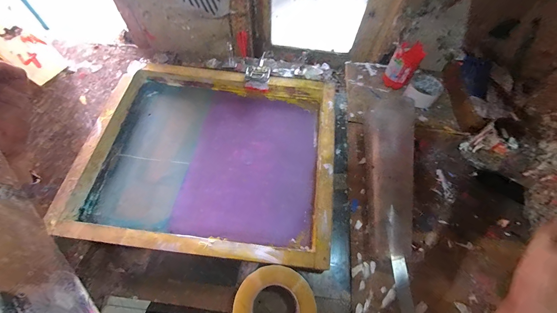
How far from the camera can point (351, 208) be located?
1.839 feet

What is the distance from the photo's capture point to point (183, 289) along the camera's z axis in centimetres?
48.8

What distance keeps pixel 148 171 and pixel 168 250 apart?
19.7 centimetres

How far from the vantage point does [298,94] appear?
2.231 ft

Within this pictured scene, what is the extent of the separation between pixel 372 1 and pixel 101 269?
930 millimetres

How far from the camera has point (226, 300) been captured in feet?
1.573

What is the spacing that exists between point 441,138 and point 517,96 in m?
0.196

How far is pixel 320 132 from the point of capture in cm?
60.5

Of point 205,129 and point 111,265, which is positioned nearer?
point 111,265

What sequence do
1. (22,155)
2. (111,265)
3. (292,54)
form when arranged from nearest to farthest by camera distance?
(111,265)
(22,155)
(292,54)

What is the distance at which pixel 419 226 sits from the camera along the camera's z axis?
539mm

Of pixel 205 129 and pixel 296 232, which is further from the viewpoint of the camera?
pixel 205 129

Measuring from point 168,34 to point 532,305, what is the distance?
0.953 meters

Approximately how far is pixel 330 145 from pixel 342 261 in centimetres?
24.8

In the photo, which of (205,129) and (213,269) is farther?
(205,129)

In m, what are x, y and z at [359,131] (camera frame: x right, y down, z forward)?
(0.211, -0.066, 0.651)

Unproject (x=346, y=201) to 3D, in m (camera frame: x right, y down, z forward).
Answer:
(0.155, 0.101, 0.569)

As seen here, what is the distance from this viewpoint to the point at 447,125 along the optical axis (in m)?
0.656

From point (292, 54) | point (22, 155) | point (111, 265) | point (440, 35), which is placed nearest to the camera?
point (111, 265)

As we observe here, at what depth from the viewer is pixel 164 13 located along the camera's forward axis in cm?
73.3

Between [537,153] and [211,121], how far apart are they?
75.3 centimetres

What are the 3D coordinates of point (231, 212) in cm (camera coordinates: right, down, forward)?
(-10.3, 12.2, 54.7)

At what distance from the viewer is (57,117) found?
0.634m
